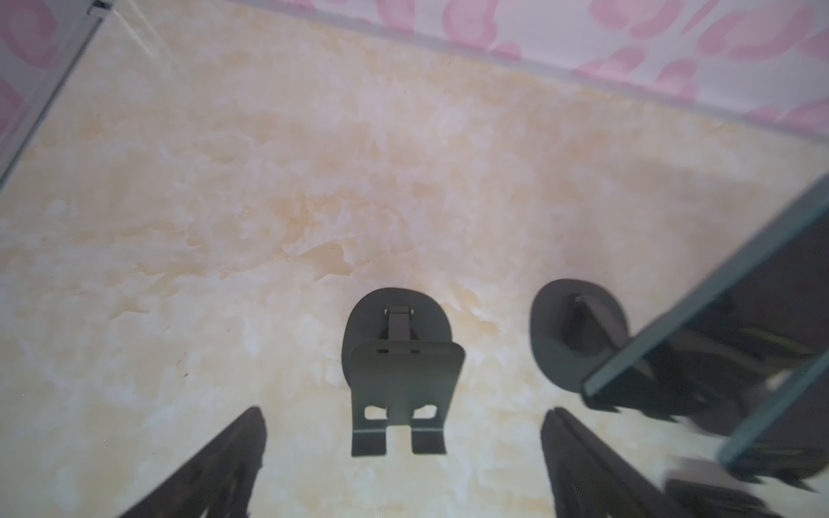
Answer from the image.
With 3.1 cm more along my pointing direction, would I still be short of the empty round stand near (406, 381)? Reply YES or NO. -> YES
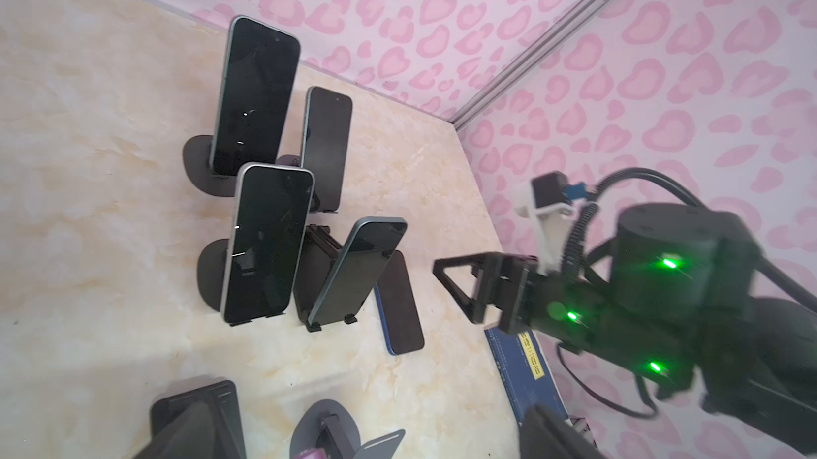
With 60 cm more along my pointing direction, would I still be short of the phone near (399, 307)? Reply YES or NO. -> NO
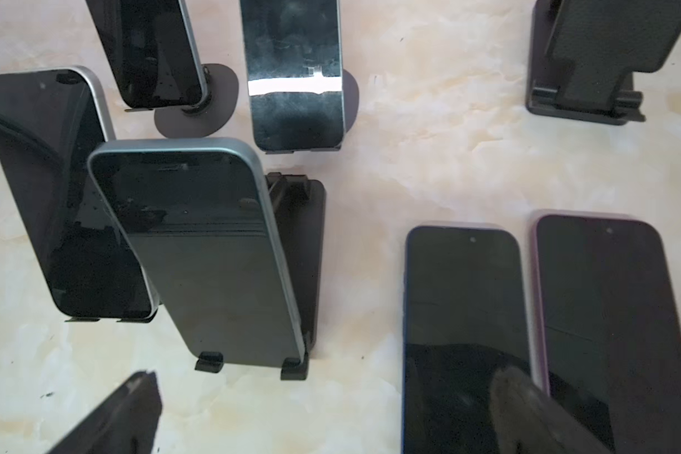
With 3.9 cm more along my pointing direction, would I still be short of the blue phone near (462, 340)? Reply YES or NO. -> YES
